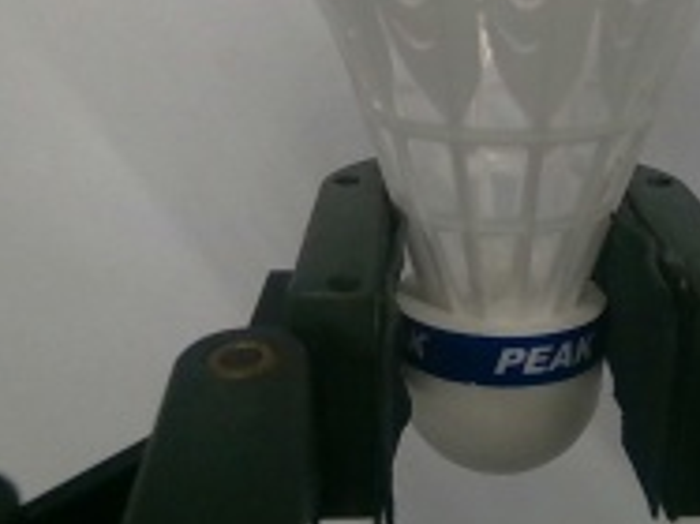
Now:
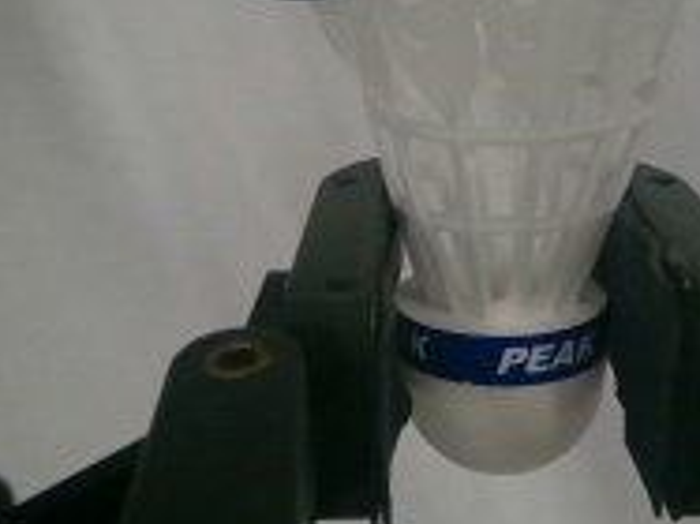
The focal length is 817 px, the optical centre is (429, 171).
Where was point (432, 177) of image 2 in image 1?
moved
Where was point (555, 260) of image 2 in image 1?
moved
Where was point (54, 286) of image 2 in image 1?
out of view
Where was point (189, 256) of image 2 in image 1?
out of view
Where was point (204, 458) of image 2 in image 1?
on the gripper
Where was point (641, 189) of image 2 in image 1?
on the gripper
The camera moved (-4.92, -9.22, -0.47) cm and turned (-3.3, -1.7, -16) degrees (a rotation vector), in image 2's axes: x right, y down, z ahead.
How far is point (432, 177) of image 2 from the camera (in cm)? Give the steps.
Match in image 1: it moved, so can't triangulate
Depth by eye ≈ 8.7 cm
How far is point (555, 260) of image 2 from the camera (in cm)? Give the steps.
Match in image 1: it moved, so can't triangulate
Depth by eye ≈ 8.8 cm
